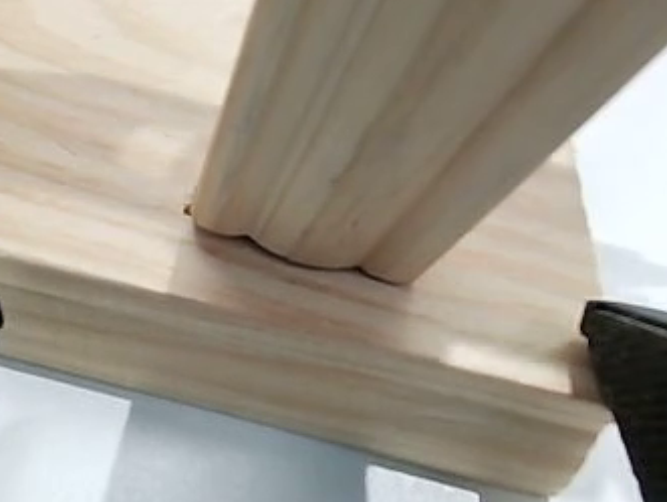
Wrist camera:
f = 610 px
Q: I'd like the distance from the camera to the point at (69, 301).
A: roughly 9.6 cm
Q: whats closer to the camera the point at (1, 178) or the point at (39, 49)
A: the point at (1, 178)
Q: Depth-wise, the point at (589, 410) or the seat board at pixel (13, 103): which comes first?
A: the point at (589, 410)
Q: Measure the point at (589, 410) to the seat board at pixel (13, 103), straight line.
A: roughly 11.6 cm
Q: Let me check the distance from the point at (69, 301) to the point at (309, 152).
A: roughly 4.5 cm
Q: Now find how far the point at (39, 49) is from the point at (69, 341).
A: roughly 7.1 cm
